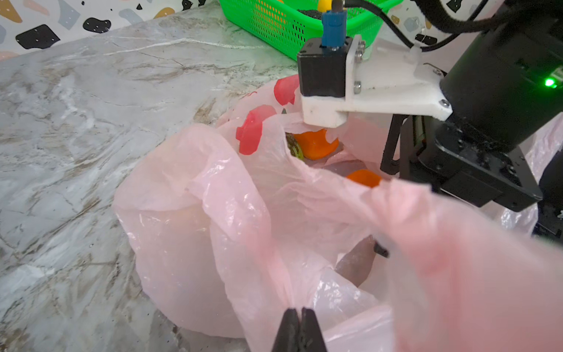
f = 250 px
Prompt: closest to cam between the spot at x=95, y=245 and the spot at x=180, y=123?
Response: Going with the spot at x=95, y=245.

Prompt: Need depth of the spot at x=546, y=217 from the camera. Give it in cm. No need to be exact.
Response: Somewhere near 27 centimetres.

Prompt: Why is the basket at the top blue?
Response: The basket at the top is actually green, not blue.

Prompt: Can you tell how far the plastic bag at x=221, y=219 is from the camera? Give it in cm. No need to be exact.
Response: About 14 centimetres.

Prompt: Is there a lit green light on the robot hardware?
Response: Yes, a small green light is glowing on the black part at the right.

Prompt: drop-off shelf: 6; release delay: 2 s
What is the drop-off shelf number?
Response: The drop-off shelf number is 6.

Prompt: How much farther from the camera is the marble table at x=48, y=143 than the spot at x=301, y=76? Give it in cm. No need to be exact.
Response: About 20 centimetres further away.

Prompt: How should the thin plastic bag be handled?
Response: Pinch its edge gently and lift it slowly so the thin plastic doesn't tear or spill what's inside.

